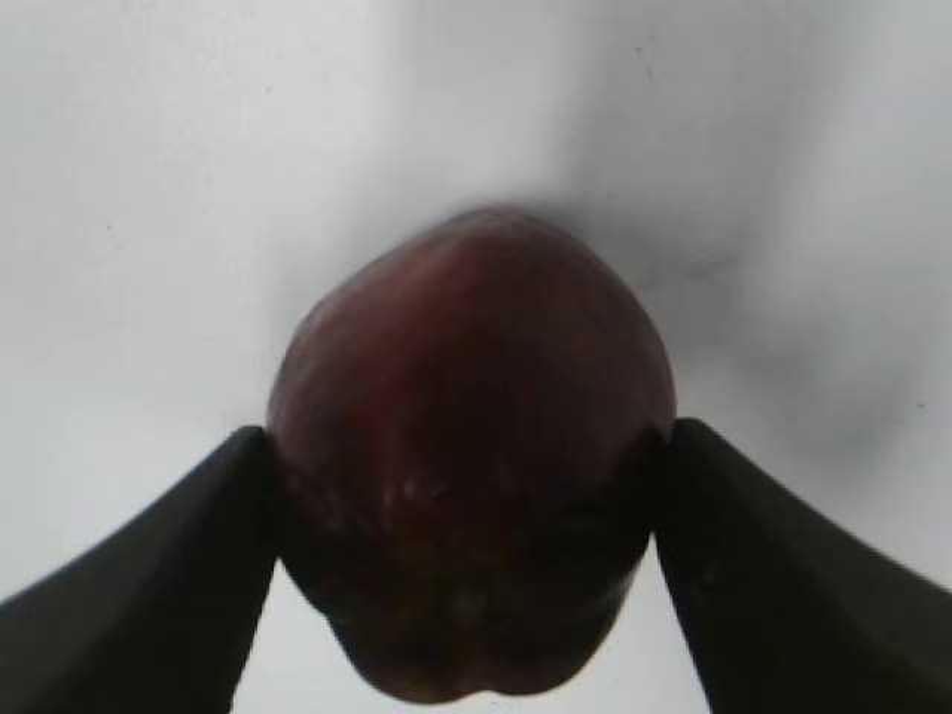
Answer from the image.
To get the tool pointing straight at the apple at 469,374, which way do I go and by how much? It needs 0.0 inches to the left and 1.1 inches up.
